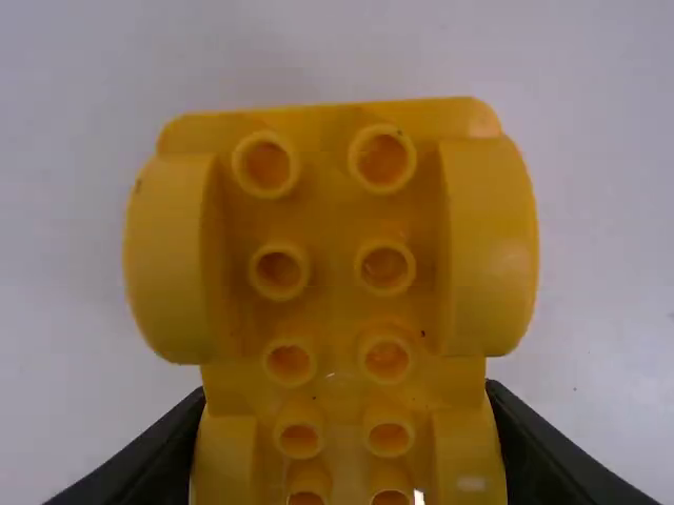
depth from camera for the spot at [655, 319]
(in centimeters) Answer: It's roughly 13.2 cm from the lens.
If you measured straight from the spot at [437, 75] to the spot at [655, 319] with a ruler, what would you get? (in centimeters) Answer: The distance is about 10.5 cm.
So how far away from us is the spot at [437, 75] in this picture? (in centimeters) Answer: Estimated at 11.6 cm.
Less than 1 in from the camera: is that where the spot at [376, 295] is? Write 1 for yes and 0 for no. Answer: 0
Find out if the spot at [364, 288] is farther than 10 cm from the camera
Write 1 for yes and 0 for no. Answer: 0
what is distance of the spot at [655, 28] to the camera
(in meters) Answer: Depth: 0.112 m.
